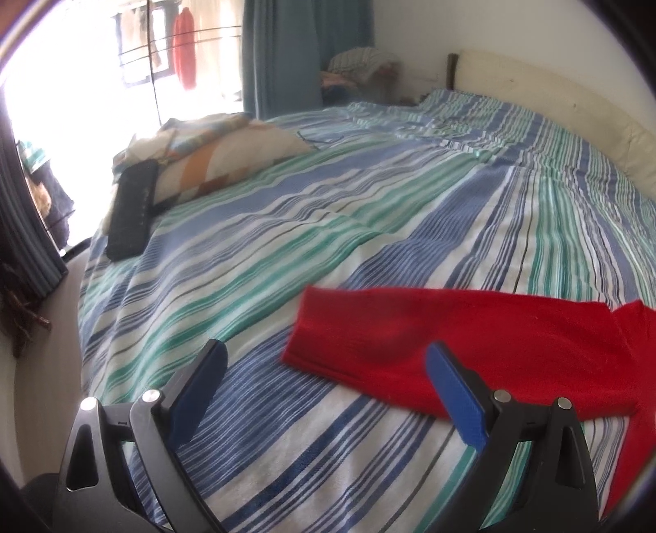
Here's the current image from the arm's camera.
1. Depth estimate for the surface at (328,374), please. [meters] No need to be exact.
around 0.14 meters
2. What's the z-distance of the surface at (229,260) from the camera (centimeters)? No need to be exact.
around 21 centimeters
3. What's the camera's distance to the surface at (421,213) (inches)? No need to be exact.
around 11 inches
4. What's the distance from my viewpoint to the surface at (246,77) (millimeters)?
around 1203 millimeters
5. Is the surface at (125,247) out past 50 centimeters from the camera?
no
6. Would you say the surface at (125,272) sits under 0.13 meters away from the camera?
no
